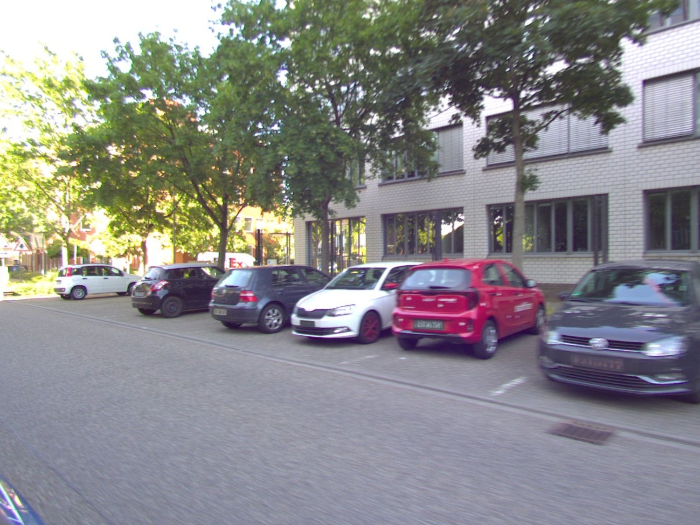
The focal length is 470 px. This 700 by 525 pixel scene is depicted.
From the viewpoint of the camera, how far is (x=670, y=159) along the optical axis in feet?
46.3

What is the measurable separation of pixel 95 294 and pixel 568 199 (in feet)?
65.1

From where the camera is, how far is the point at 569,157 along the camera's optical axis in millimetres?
16502

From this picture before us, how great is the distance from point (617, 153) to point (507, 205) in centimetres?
424

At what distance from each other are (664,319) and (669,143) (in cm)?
1229

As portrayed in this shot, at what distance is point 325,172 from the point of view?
12524 millimetres

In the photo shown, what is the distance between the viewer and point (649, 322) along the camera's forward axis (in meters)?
4.74

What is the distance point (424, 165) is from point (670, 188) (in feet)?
26.5

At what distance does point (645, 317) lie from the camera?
15.6 feet

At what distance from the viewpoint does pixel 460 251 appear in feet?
70.9

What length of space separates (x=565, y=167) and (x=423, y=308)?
39.5 ft

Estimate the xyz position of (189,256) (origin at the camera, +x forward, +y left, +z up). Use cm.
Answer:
(5046, 1705, 68)

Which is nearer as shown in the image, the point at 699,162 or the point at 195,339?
the point at 195,339

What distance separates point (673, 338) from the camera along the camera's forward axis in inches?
175

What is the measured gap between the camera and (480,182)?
1873 cm

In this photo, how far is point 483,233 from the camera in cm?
1866

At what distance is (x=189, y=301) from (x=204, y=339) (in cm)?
373

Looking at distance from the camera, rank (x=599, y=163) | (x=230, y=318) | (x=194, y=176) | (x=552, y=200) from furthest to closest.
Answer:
(x=194, y=176), (x=552, y=200), (x=599, y=163), (x=230, y=318)

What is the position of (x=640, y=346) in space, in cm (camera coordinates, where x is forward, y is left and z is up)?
(449, -288, -81)

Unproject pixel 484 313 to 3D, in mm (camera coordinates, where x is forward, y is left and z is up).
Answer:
(6748, -1980, -729)

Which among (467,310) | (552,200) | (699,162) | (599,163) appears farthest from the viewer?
(552,200)

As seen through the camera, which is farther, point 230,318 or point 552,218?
point 552,218

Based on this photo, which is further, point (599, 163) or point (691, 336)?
point (599, 163)
